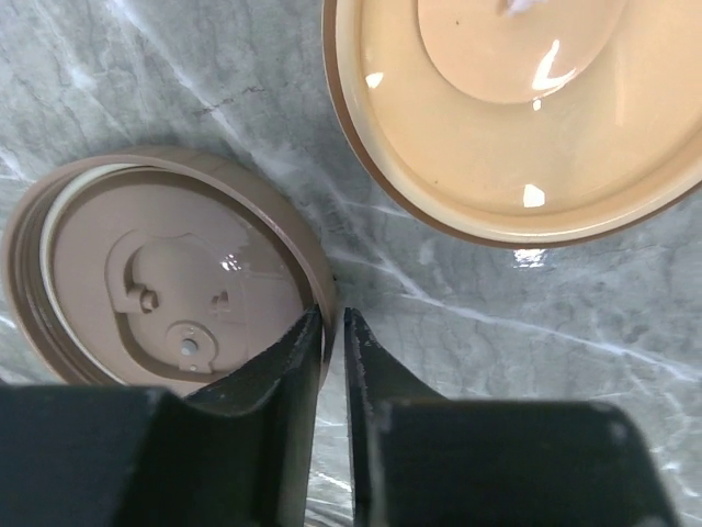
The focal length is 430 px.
By my estimate, pixel column 170, row 147 is 134 millimetres from the camera.
The z-distance from the camera to pixel column 591, row 205 is 121 millimetres.
By my estimate, pixel column 676, row 228 is 131 millimetres from the camera.
Pixel column 446, row 224 has a depth from the camera of 125 millimetres.
Pixel column 170, row 147 lies at a distance from pixel column 428, row 317 of about 103 millimetres.
The direct distance between pixel column 625, row 346 and pixel column 676, row 228 works out to 45 millimetres.
